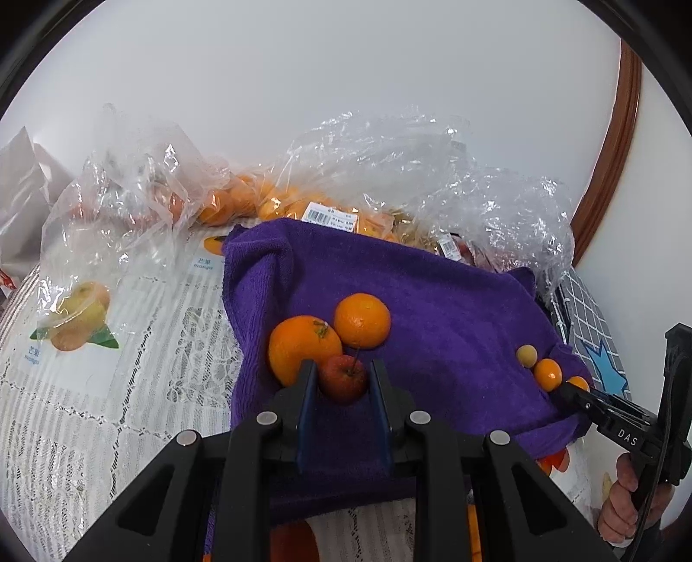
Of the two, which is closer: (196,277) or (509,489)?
(509,489)

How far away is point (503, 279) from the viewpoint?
0.306 metres

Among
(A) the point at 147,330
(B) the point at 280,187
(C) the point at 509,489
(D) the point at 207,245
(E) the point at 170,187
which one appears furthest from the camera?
(B) the point at 280,187

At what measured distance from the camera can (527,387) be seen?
20.3cm

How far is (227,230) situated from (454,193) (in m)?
0.300

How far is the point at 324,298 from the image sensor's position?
0.716ft

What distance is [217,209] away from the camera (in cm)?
23.9

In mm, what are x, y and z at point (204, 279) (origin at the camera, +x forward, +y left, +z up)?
(195, 112, 16)

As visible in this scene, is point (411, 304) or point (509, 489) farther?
point (411, 304)

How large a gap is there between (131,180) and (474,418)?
350 mm

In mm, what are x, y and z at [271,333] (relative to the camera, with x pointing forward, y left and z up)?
(147, 40, -19)

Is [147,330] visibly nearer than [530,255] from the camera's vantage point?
Yes

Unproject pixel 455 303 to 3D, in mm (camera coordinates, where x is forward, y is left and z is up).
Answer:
(277, -126, -5)

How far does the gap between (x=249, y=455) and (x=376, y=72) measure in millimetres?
415

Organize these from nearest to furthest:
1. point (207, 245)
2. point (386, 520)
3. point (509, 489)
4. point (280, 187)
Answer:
point (509, 489) < point (386, 520) < point (207, 245) < point (280, 187)

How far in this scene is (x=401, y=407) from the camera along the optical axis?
0.271 feet

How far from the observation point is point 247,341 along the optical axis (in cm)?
13.0

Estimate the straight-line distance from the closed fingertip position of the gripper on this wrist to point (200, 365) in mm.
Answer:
87

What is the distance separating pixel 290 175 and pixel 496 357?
0.300 meters

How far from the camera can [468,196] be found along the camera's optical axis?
332 mm

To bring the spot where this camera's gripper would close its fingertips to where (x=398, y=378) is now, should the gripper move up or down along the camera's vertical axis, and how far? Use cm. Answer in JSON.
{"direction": "down", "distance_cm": 2.1}

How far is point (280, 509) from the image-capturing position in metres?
0.082

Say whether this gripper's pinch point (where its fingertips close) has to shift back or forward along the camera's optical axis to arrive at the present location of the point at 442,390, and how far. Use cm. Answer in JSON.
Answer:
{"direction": "forward", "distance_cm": 5.0}

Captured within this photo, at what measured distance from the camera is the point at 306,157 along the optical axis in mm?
286

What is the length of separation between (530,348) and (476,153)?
33.3 cm

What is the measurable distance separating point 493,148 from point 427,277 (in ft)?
1.011

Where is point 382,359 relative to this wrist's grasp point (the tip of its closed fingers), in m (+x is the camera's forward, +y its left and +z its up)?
(0.057, -0.030, -0.009)
